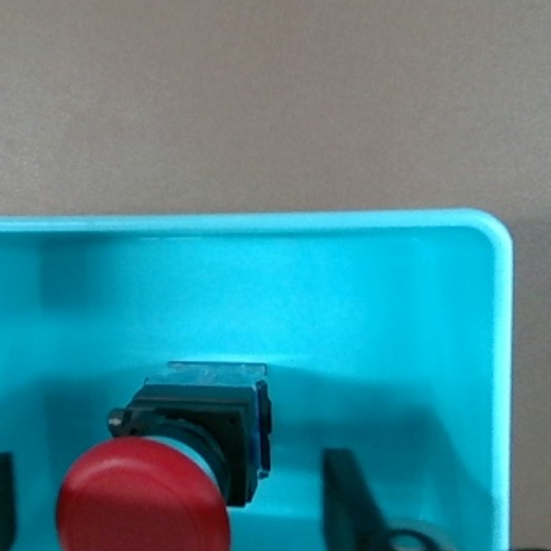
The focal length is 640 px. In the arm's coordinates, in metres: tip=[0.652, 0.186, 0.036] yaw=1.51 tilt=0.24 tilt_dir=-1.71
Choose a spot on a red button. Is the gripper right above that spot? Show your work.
Red button: pixel (142, 528)
Where the gripper would land: (169, 474)
Gap right in the picture ~ 0.005 m, ignoring height (the point only appears left of the landing spot because of the viewpoint)
Gap up in the picture ~ 0.004 m
Picture right, in the arm's axes = (cos(yaw), sin(yaw)) = (cos(1.51), sin(1.51)) = (0.061, 0.998)
Picture up, in the arm's axes = (-sin(yaw), cos(yaw)) = (-0.998, 0.061)
Move = gap right * picture right + gap up * picture up = 0.005 * (0.061, 0.998) + 0.004 * (-0.998, 0.061) = (-0.004, 0.005) m
New position = tip + move = (0.652, 0.186) + (-0.004, 0.005) = (0.648, 0.191) m
Length of the move = sqrt((-0.004)**2 + 0.005**2) = 0.006 m
Lined up (within 0.02 m)? 0.006 < 0.02, so yes
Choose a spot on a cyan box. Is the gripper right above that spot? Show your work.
Cyan box: pixel (174, 228)
Where the gripper would land: (169, 474)
Gap right in the picture ~ 0.009 m
Gap up in the picture ~ 0.065 m
Picture right, in the arm's axes = (cos(yaw), sin(yaw)) = (cos(1.51), sin(1.51)) = (0.061, 0.998)
Picture up, in the arm's axes = (-sin(yaw), cos(yaw)) = (-0.998, 0.061)
Move = gap right * picture right + gap up * picture up = 0.009 * (0.061, 0.998) + 0.065 * (-0.998, 0.061) = (-0.064, 0.013) m
New position = tip + move = (0.652, 0.186) + (-0.064, 0.013) = (0.588, 0.199) m
Length of the move = sqrt((-0.064)**2 + 0.013**2) = 0.065 m
Lined up (within 0.02 m)? 0.065 >= 0.02, so no
